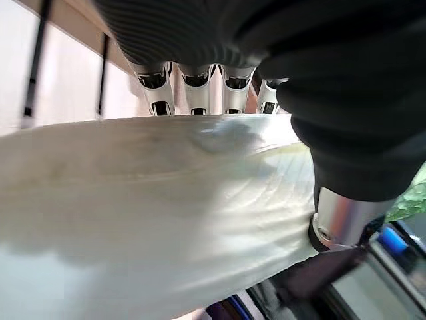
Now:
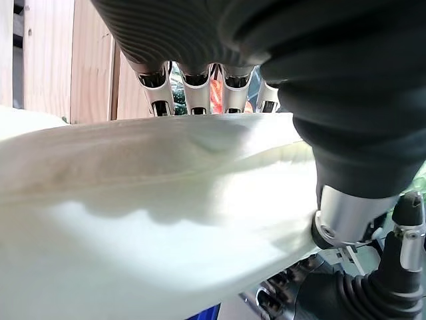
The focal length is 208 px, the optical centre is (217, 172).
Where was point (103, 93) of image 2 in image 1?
hidden
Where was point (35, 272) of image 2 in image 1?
out of view
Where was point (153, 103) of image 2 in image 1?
on the gripper
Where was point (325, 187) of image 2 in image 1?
on the gripper
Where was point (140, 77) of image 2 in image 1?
on the gripper
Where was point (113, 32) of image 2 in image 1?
on the gripper
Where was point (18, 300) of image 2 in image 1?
out of view
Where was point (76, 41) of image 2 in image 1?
hidden
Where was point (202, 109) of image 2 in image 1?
on the gripper
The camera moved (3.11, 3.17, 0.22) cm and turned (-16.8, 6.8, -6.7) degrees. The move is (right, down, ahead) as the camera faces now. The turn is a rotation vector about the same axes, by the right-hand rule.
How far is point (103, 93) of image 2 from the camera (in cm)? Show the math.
In image 1: hidden, so can't triangulate
Estimated depth ≈ 26.9 cm
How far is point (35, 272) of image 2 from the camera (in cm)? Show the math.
In image 1: out of view, so can't triangulate
Estimated depth ≈ 8.2 cm
